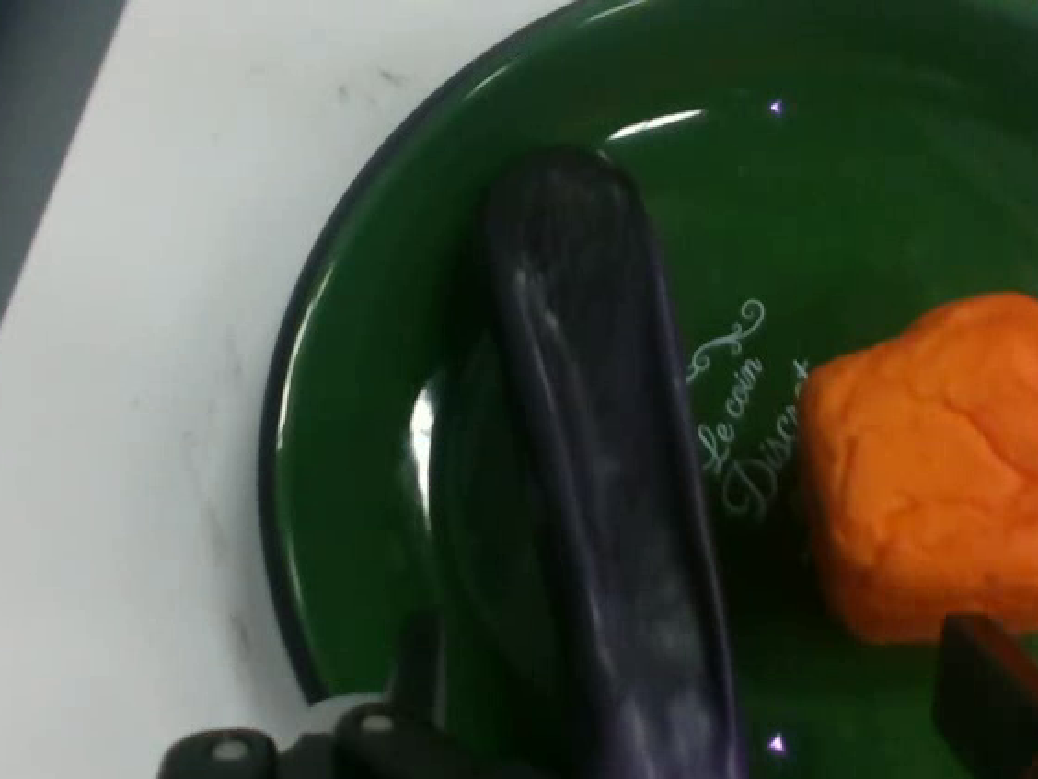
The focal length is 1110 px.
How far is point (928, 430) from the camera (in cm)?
21.1
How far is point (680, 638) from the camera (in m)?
0.215
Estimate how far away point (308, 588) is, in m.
0.239
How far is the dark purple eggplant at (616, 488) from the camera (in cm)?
22.6
